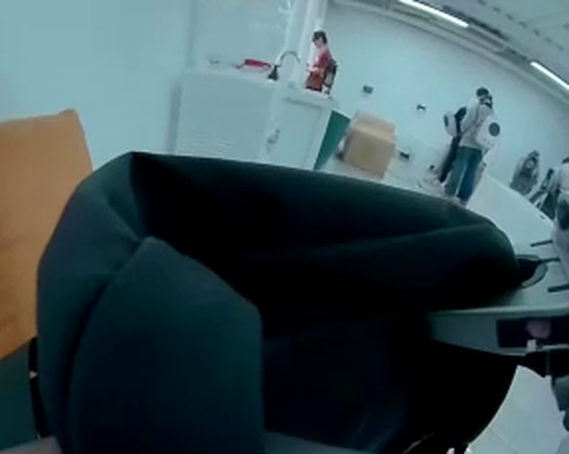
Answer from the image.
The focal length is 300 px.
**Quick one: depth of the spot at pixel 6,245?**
It's 9.2 in away.

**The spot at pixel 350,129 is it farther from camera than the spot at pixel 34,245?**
Yes.

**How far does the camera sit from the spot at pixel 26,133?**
Roughly 11.9 in from the viewpoint.

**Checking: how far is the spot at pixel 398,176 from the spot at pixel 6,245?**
It comes to 183.2 in.

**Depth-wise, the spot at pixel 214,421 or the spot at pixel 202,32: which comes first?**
Pretty sure it's the spot at pixel 214,421.

